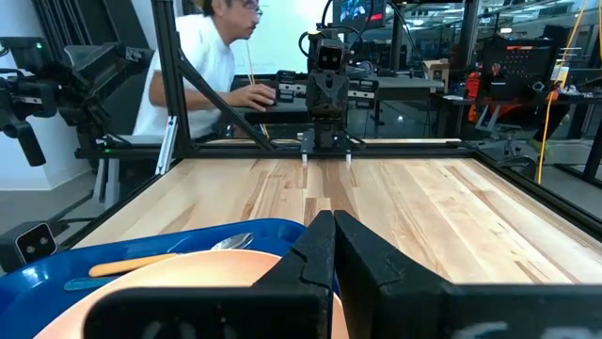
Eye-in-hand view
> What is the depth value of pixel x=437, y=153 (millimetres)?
769
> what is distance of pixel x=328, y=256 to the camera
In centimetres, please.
7
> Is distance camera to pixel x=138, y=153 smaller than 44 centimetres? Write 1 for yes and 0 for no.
0
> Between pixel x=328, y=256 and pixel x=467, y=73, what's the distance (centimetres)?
319
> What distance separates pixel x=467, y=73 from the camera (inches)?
108
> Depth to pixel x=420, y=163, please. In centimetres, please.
73
